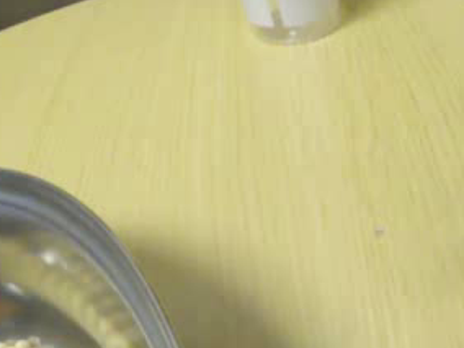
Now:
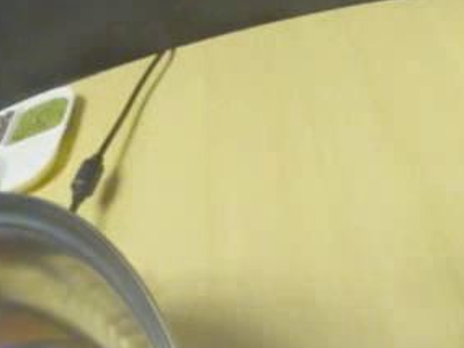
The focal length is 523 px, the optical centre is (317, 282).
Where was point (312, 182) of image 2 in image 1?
out of view
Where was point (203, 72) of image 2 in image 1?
out of view
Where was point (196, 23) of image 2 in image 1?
out of view
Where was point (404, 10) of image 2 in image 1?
out of view
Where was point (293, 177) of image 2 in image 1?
out of view
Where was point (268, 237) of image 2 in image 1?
out of view
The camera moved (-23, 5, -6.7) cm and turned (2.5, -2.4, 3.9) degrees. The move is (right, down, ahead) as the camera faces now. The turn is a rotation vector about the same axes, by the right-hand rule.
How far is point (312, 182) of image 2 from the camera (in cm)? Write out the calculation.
Same point in image 1: out of view, so can't triangulate
Estimated depth ≈ 35.0 cm
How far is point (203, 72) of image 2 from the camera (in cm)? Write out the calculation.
Same point in image 1: out of view, so can't triangulate
Estimated depth ≈ 46.4 cm
